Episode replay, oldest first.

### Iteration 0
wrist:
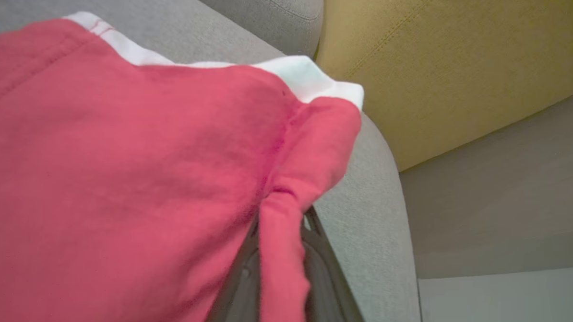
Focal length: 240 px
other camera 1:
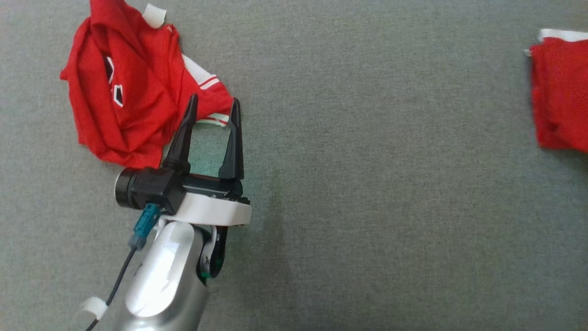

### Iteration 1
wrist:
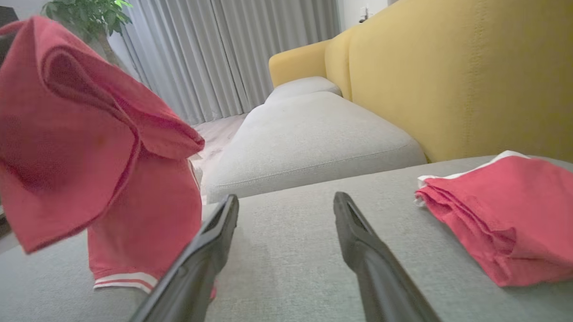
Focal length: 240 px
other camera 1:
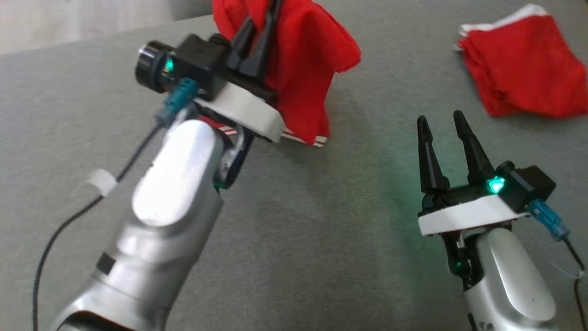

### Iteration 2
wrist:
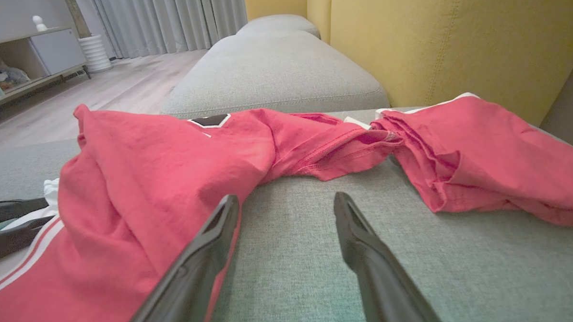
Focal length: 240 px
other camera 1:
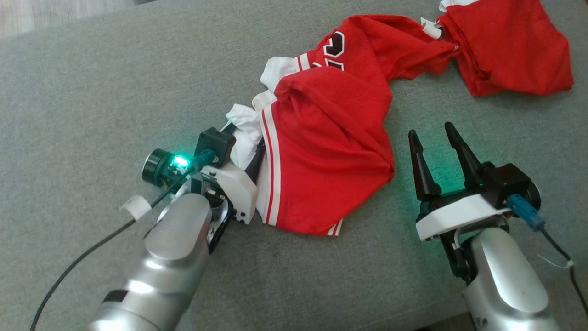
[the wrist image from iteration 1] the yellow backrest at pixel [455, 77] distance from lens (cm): 46
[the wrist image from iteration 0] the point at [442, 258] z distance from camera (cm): 44
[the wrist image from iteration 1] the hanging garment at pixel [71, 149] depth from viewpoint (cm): 15
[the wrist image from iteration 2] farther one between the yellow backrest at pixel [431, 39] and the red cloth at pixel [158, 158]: yellow backrest
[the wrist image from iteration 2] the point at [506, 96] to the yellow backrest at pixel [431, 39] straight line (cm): 19
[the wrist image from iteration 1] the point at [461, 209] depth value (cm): 20
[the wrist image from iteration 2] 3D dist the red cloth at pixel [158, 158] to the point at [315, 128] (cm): 13
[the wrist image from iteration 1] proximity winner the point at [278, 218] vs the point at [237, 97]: point at [278, 218]
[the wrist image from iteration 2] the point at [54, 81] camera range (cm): 238
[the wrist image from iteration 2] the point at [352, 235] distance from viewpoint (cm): 8
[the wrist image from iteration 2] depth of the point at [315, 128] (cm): 22
